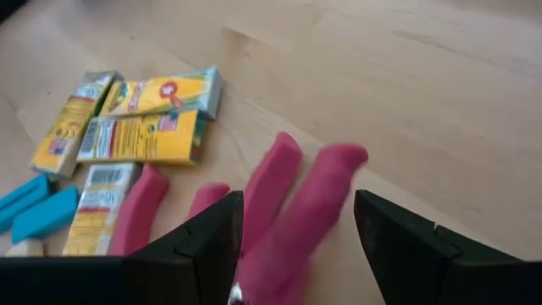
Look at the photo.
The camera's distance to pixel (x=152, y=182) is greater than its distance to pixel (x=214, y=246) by 4 in.
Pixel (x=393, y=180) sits 6 in from the camera.
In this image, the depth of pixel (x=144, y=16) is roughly 12 in.
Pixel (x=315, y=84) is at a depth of 8 in.
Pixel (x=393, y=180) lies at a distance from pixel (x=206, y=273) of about 5 in.
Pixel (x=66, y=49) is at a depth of 12 in.
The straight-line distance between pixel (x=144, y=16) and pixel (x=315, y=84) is 9 in.
